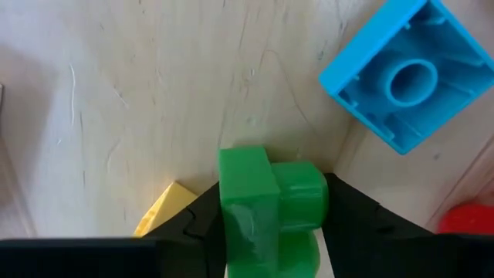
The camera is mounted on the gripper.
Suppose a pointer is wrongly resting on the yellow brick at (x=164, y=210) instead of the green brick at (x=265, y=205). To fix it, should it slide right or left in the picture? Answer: Right
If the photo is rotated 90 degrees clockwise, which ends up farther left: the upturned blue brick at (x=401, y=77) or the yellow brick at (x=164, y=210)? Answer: The yellow brick
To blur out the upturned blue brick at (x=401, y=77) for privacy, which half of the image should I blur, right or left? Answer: Right
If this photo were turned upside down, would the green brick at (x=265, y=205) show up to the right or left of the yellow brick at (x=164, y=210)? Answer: Left
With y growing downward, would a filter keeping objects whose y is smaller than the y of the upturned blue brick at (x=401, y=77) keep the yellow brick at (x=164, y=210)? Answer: No
